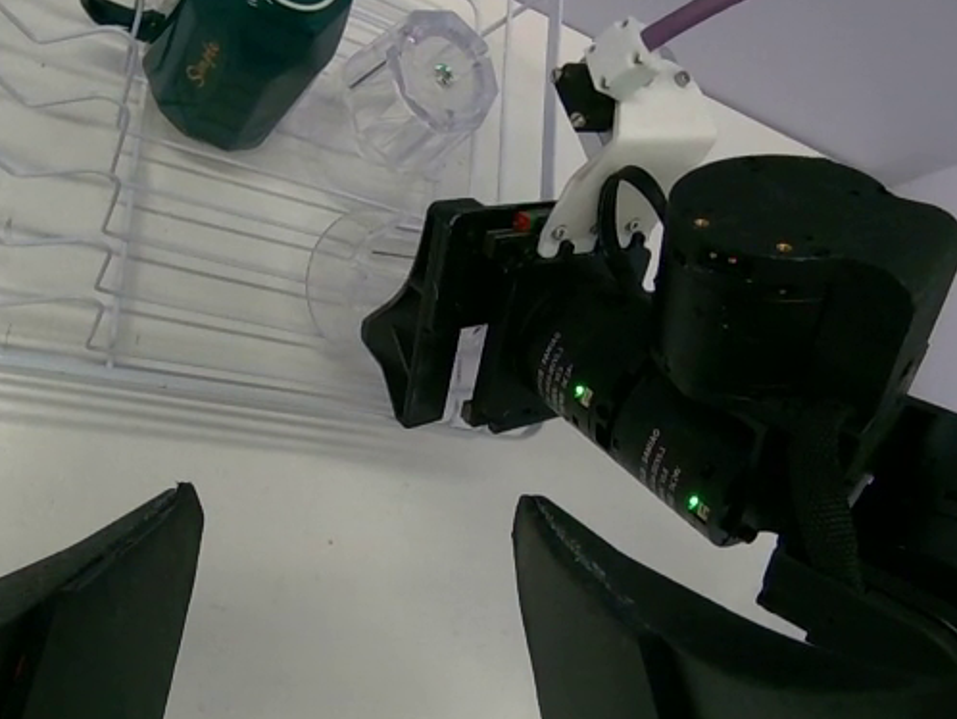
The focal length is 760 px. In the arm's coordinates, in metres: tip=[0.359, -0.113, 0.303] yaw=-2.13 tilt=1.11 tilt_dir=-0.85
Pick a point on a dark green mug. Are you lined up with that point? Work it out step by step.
Dark green mug: pixel (254, 27)
Going straight down, the gripper lands at: (102, 518)
Gap right in the picture: about 0.028 m
Gap up in the picture: about 0.216 m
Picture right, in the arm's axes = (cos(yaw), sin(yaw)) = (cos(-2.13), sin(-2.13)) = (-0.531, -0.848)
Picture up, in the arm's axes = (-sin(yaw), cos(yaw)) = (0.848, -0.531)
Move = gap right * picture right + gap up * picture up = 0.028 * (-0.531, -0.848) + 0.216 * (0.848, -0.531) = (0.168, -0.138) m
New position = tip + move = (0.359, -0.113) + (0.168, -0.138) = (0.527, -0.251) m
Length of the move = sqrt(0.168^2 + (-0.138)^2) = 0.217 m
Lined up (within 0.02 m)? 0.217 >= 0.02, so no
